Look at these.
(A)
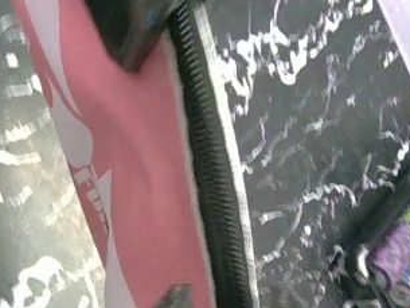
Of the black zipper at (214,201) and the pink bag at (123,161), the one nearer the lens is the black zipper.
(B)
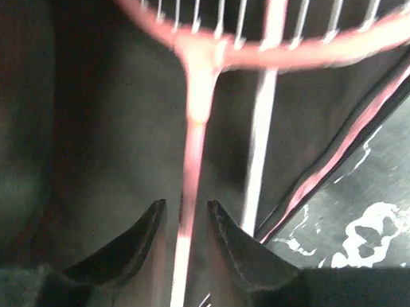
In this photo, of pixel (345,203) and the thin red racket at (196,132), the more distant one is pixel (345,203).
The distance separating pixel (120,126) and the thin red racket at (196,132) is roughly 3.6 inches.
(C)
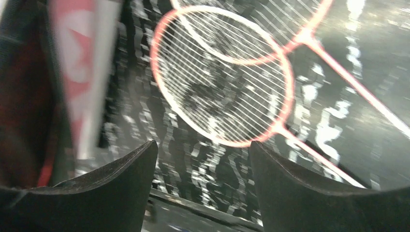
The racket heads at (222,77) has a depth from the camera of 12.9 inches.
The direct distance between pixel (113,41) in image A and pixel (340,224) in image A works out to 17.8 inches.
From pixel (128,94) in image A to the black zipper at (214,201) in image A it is 1.7 inches.
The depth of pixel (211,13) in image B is 7.1 inches.
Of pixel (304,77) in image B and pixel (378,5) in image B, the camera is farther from pixel (304,77) in image B.
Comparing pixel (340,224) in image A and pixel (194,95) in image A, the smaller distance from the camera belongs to pixel (194,95) in image A.
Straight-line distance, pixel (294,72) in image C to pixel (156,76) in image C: 9.5 inches.
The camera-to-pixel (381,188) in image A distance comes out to 24.8 inches.
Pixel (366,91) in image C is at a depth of 9.6 inches.
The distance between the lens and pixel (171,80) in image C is 15.0 inches.
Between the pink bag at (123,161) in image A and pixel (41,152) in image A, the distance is 8.7 inches.
